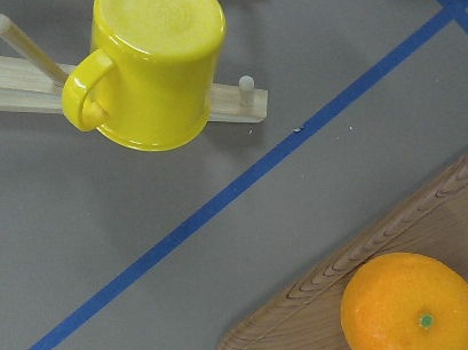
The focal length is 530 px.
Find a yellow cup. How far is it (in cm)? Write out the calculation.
Location: (140, 90)
Opposite edges: (92, 39), (212, 80)
Apparent size = sqrt((212 - 92)^2 + (80 - 39)^2) = 127 px
Physical size: about 6.3 cm
Depth = focal length * physical size / apparent size = 530 * 6.3 / 127 = 26.3 cm
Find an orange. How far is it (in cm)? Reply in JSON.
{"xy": [411, 313], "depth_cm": 27.8}
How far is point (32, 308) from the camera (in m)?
0.354
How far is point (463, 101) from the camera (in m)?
0.355
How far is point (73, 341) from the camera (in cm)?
35.1
